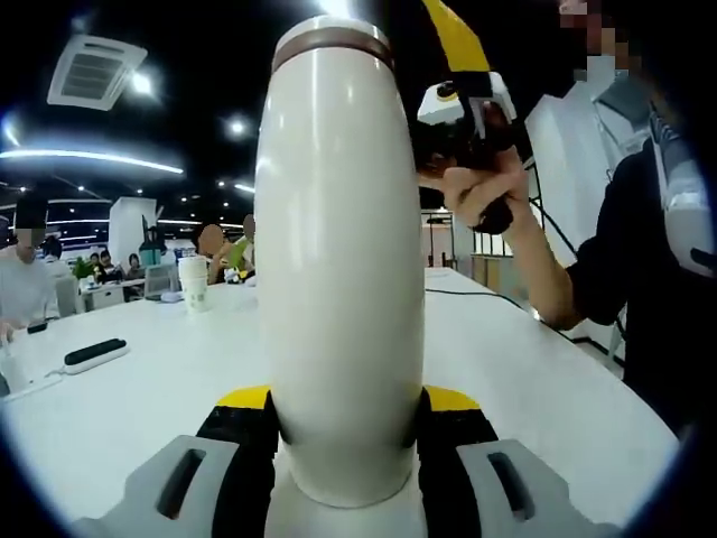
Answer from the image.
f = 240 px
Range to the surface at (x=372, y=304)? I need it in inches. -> The camera is 2.8 inches from the surface at (x=372, y=304).
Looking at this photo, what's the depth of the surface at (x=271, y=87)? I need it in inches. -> About 3.0 inches from the camera.
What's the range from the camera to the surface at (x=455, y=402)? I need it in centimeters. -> Roughly 8.3 centimeters.
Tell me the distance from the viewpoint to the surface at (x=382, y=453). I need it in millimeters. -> About 75 millimeters.
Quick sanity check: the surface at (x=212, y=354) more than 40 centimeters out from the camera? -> no
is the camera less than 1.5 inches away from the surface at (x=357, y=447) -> no
